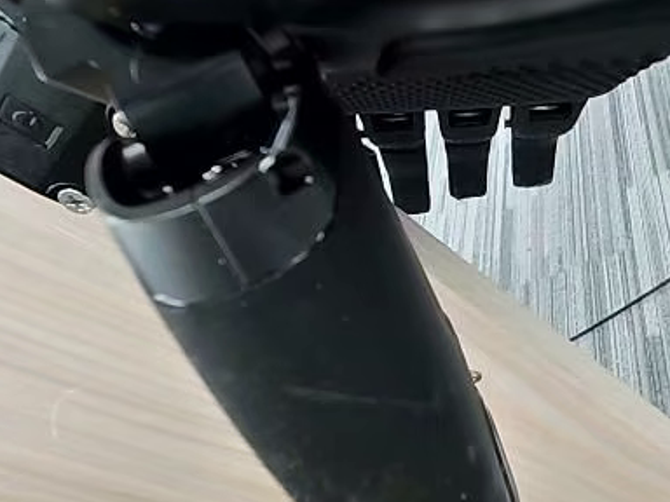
I need to know which is nearer the camera, pixel (363, 452) or pixel (86, 156). pixel (363, 452)
Estimate how far from the lens pixel (620, 474) is. Answer in millimeters. Number only. 239
Between pixel (620, 347) and pixel (573, 464), which is at greater depth? pixel (620, 347)
